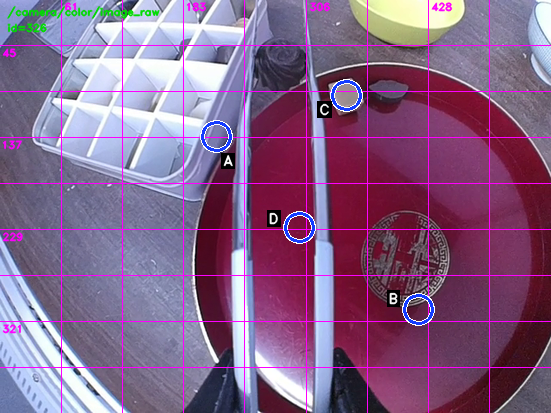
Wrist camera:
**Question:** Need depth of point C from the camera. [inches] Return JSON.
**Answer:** {"estimate_in": 8.1}

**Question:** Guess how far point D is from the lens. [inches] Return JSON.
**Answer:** {"estimate_in": 8.3}

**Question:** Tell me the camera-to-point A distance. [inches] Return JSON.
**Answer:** {"estimate_in": 7.7}

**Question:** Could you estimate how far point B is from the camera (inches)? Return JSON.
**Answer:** {"estimate_in": 7.4}

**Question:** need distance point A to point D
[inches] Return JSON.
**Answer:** {"estimate_in": 3.4}

